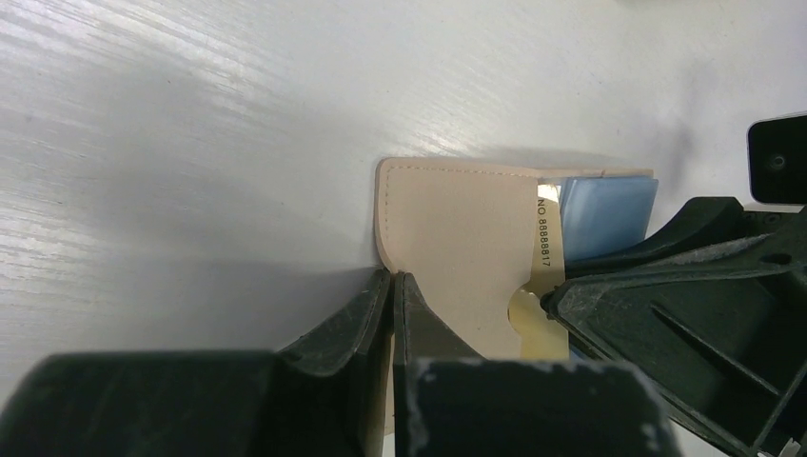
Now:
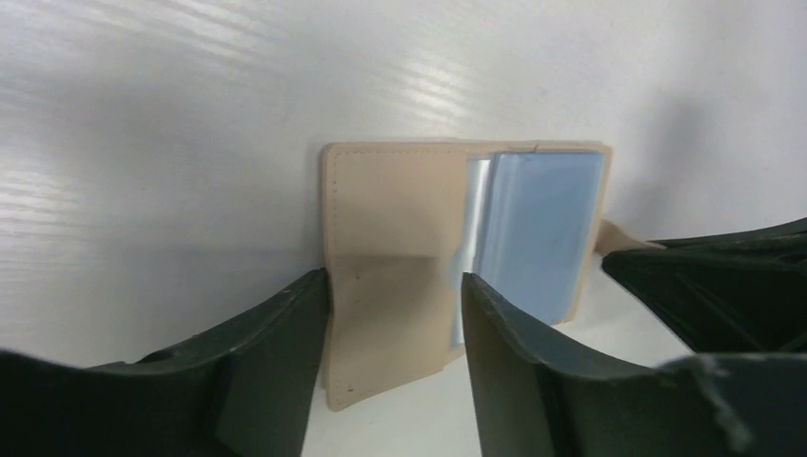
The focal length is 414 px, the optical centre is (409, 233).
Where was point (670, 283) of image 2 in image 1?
moved
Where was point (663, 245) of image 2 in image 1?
moved
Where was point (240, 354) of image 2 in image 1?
on the gripper
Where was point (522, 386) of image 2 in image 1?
on the gripper
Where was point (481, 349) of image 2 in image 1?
on the gripper
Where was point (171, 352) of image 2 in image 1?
on the gripper
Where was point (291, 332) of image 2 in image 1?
on the gripper
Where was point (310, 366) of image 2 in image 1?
on the gripper
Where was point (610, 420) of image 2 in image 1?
on the gripper
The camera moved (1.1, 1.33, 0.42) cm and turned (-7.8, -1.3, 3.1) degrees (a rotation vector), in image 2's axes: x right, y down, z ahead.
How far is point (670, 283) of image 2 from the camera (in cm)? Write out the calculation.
Same point in image 1: it moved, so can't triangulate
Depth ≈ 20.7 cm
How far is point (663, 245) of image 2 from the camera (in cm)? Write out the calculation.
Same point in image 1: it moved, so can't triangulate
Depth ≈ 22.4 cm
